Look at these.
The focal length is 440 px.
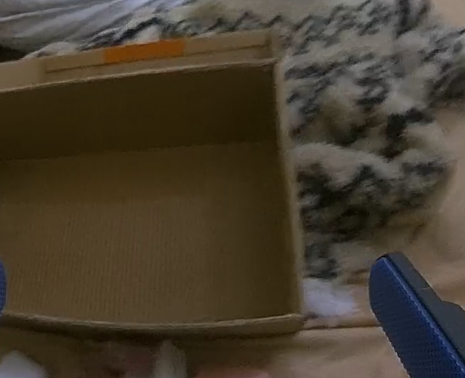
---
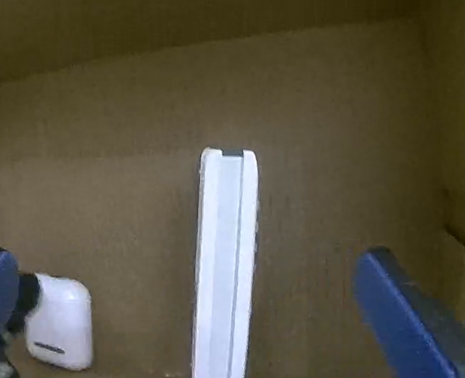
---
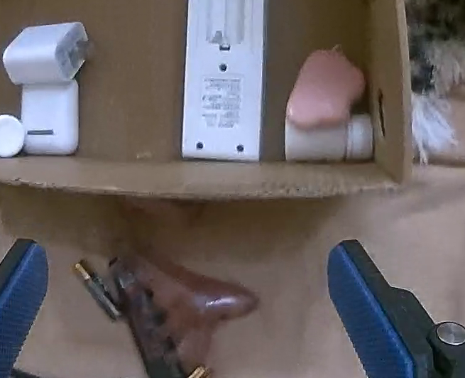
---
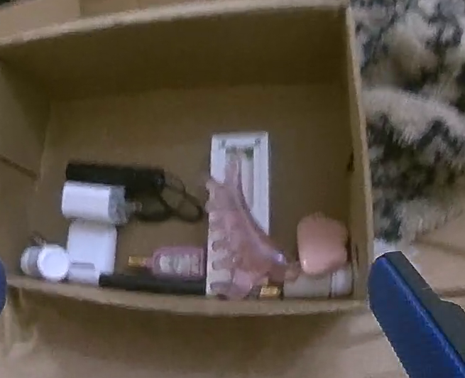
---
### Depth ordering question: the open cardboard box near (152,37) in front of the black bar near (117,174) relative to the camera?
yes

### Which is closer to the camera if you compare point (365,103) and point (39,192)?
point (365,103)

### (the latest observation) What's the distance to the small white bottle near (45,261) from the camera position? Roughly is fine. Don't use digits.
twelve inches

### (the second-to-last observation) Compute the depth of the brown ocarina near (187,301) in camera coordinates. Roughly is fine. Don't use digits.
nine inches

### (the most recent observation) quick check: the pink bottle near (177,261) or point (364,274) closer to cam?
point (364,274)

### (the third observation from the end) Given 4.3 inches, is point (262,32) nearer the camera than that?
no

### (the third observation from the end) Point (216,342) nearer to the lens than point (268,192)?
yes

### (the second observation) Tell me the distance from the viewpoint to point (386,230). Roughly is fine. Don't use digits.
seven inches

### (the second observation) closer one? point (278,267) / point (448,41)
point (448,41)

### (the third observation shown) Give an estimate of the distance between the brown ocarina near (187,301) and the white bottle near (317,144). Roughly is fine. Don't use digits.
four inches

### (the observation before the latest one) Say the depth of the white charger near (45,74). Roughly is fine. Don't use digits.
ten inches

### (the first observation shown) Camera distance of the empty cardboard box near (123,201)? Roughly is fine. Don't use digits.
fifteen inches

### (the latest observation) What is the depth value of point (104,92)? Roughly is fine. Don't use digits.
fifteen inches

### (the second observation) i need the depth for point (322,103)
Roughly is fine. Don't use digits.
eight inches

